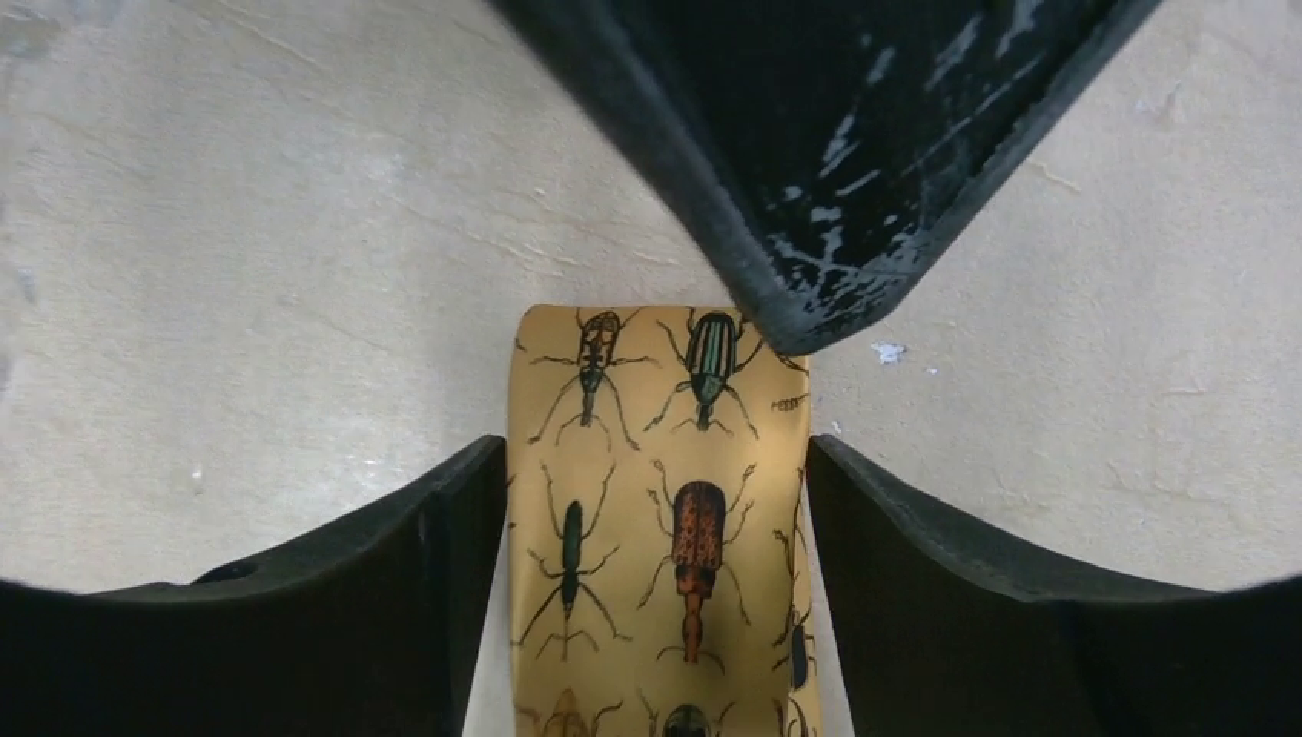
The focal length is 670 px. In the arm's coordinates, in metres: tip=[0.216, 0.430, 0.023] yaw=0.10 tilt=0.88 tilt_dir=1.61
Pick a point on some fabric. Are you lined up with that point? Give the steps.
Fabric: at (657, 415)
Spot straight below the gripper: (656, 447)
Gap right in the image ≈ -0.002 m
Gap up in the image ≈ 0.010 m
Image right, in the arm's axes = (cos(yaw), sin(yaw)) = (cos(0.10), sin(0.10)) = (0.995, 0.100)
Image up, in the arm's axes = (-sin(yaw), cos(yaw)) = (-0.100, 0.995)
Move = gap right × image right + gap up × image up = -0.002 × (0.995, 0.100) + 0.010 × (-0.100, 0.995) = (-0.003, 0.010) m
Goal = tip + move = (0.216, 0.430) + (-0.003, 0.010) = (0.213, 0.440) m
Distance to move = √((-0.003)² + 0.010²) = 0.010 m
Lined up (within 0.02 m)? 0.010 < 0.02, so yes
